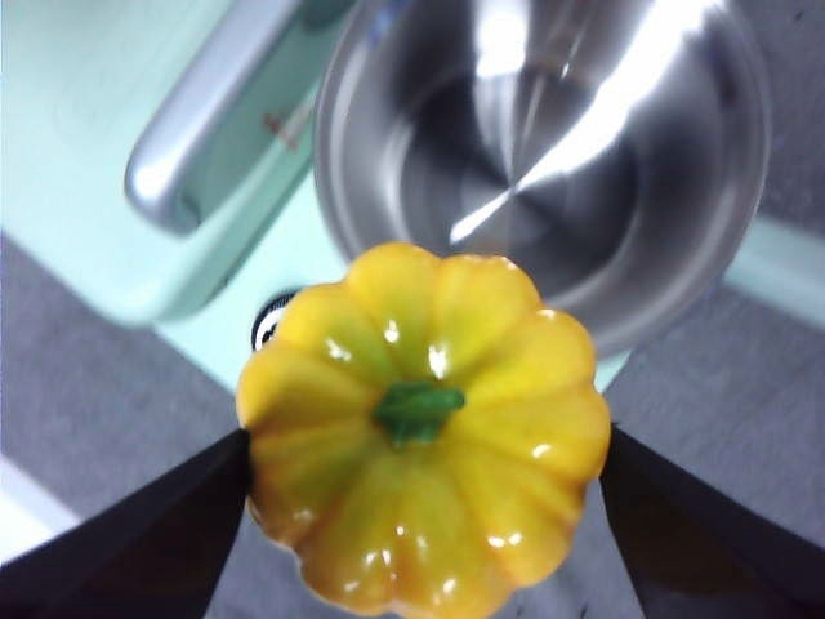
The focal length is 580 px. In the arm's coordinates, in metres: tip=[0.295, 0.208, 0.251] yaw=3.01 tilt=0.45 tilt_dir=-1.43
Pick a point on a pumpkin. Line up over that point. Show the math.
Pumpkin: at (422, 421)
Spot straight below the gripper: (427, 447)
Gap right in the picture ≈ 0.002 m
Gap up in the picture ≈ 0.008 m
Picture right, in the arm's axes = (cos(yaw), sin(yaw)) = (cos(3.01), sin(3.01)) = (-0.991, 0.131)
Picture up, in the arm's axes = (-sin(yaw), cos(yaw)) = (-0.131, -0.991)
Move = gap right × picture right + gap up × picture up = 0.002 × (-0.991, 0.131) + 0.008 × (-0.131, -0.991) = (-0.003, -0.008) m
New position = tip + move = (0.295, 0.208) + (-0.003, -0.008) = (0.292, 0.200) m
Distance to move = √((-0.003)² + (-0.008)²) = 0.009 m
Lined up before the move (within 0.02 m)? 0.009 < 0.02, so yes
